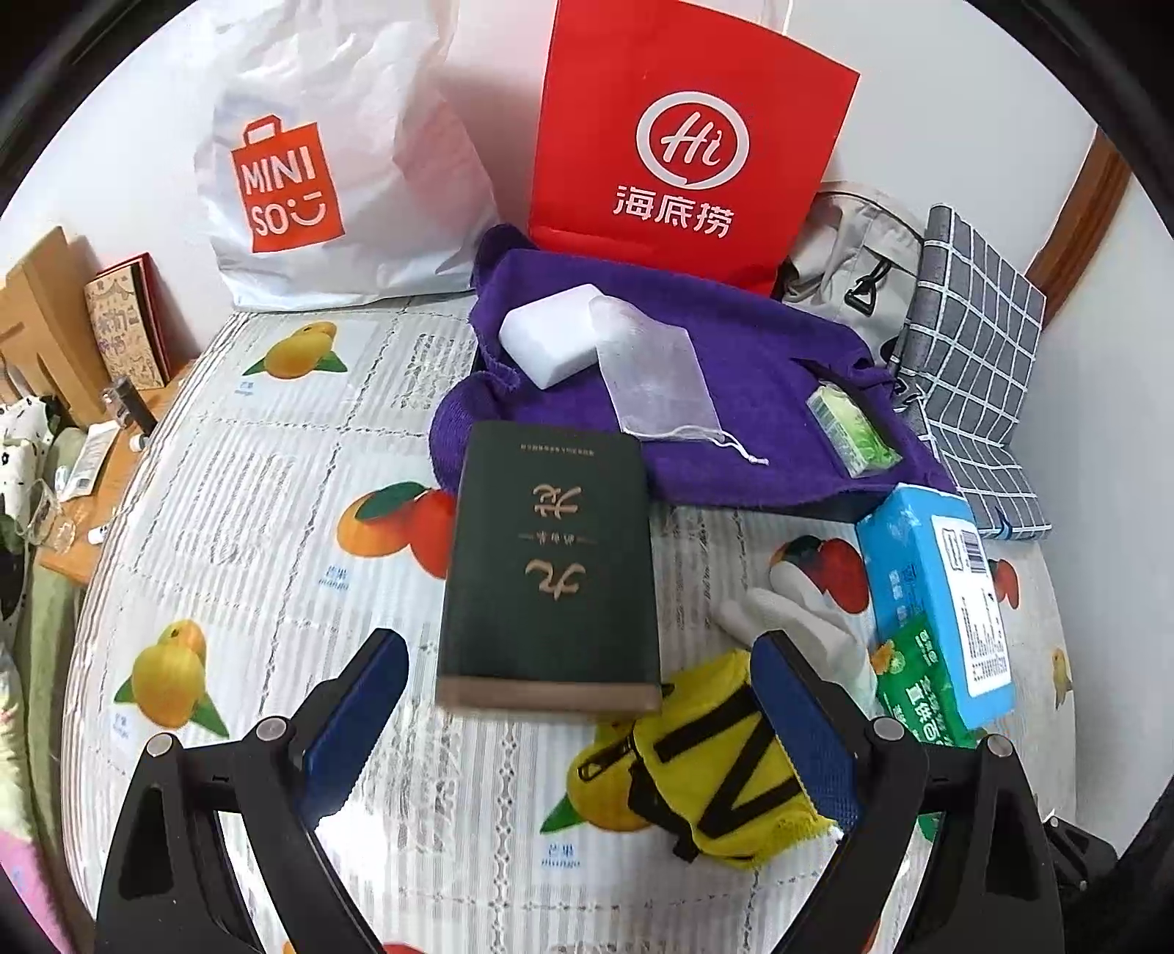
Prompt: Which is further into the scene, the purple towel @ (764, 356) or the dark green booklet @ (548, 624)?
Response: The purple towel is further.

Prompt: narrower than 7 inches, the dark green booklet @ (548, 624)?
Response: yes

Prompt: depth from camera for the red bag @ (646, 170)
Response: Somewhere near 10.5 inches.

